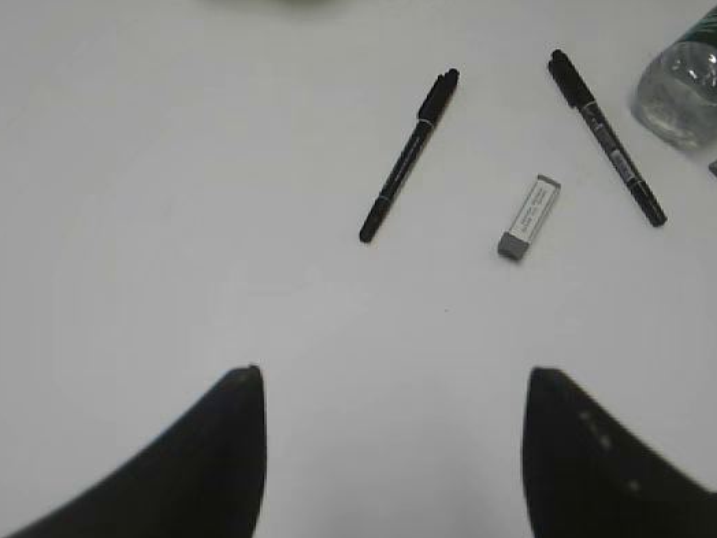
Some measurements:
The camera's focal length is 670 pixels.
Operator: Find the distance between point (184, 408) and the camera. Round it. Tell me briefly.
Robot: Around 34 centimetres.
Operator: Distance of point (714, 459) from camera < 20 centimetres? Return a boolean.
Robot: false
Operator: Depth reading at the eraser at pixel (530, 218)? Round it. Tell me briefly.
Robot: About 39 centimetres.
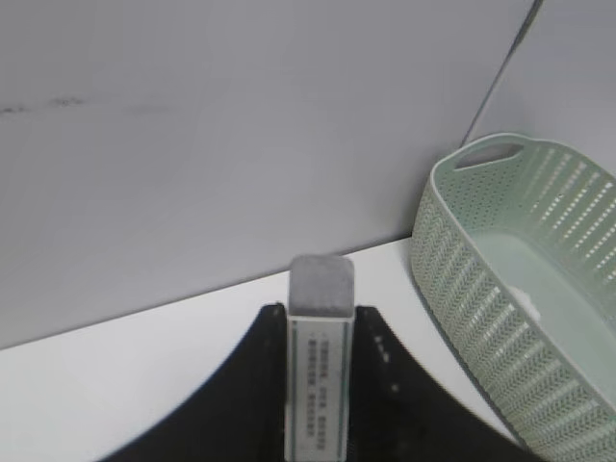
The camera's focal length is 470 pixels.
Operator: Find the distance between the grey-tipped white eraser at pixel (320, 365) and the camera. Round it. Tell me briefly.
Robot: Around 11 centimetres.
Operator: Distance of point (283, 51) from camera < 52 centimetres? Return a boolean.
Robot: true
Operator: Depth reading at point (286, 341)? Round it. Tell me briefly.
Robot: About 11 centimetres.
